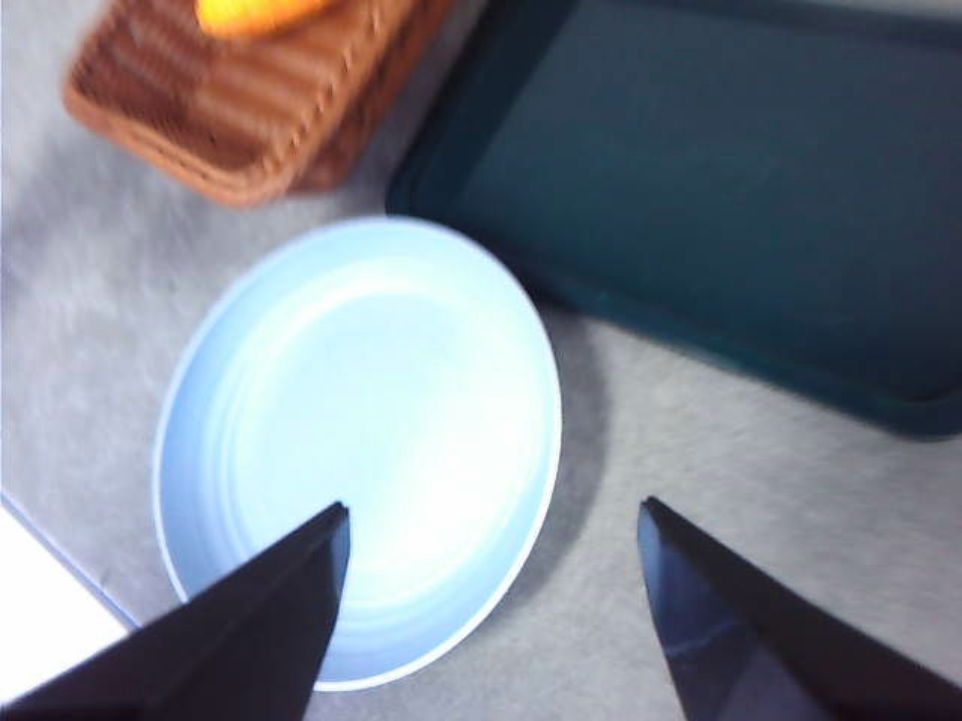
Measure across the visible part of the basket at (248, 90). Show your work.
Actual size: about 17.4 cm
Opposite edges: (65, 102), (391, 102)
Size in pixels = 391 - 65 = 326 px
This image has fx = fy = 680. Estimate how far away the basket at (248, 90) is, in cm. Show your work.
Distance = focal length * actual size / size in pixels = 680 * 17.4 / 326 = 36.3 cm
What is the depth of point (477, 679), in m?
0.263
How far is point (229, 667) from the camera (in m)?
0.077
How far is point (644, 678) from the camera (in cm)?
24.1
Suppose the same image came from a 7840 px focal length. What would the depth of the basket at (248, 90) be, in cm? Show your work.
Distance = focal length * actual size / size in pixels = 7840 * 17.4 / 326 = 418.5 cm
